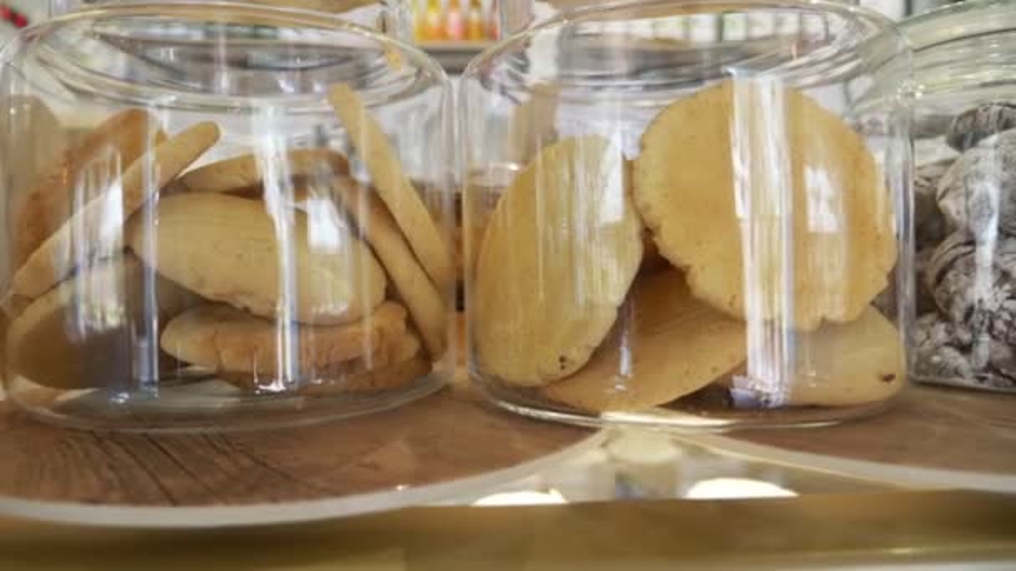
The estimated depth of the round cookie located at (x=781, y=226) from the camera is 16.6 in.
Measured point to point, the round cookie located at (x=781, y=226) and point (x=863, y=182) are 1.8 in apart.
The estimated depth of point (x=802, y=298) from the camera is 16.5 in.
